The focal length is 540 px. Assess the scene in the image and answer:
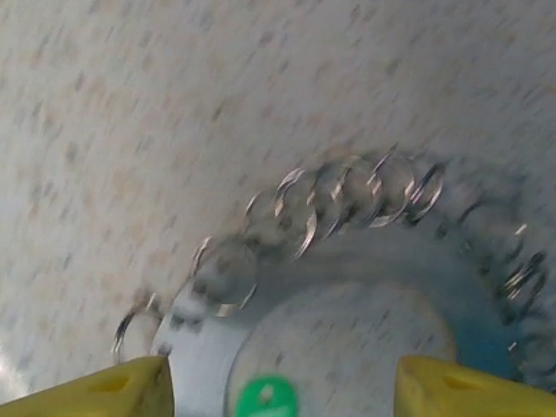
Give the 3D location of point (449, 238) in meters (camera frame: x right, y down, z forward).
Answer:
(0.061, 0.011, 0.191)

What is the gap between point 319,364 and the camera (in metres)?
0.188

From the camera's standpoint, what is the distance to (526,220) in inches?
7.79

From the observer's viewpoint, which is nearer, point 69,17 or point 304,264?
point 69,17

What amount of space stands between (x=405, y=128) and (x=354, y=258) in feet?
0.153

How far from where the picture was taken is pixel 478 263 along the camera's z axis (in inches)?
7.72

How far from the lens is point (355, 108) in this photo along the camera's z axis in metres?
0.174

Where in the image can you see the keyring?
(386,260)

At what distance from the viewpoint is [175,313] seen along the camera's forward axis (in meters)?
0.172

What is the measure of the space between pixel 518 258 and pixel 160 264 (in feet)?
0.424

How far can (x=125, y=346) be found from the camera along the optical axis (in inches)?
6.69

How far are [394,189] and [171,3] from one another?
0.305 ft

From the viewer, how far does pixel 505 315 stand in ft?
0.665

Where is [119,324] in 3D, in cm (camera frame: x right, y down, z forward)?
(-4.9, 3.6, 16.8)

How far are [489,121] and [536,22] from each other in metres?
0.038

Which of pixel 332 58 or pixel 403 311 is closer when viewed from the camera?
pixel 332 58

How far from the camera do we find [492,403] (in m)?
0.073

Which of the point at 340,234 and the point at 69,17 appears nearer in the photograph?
the point at 69,17
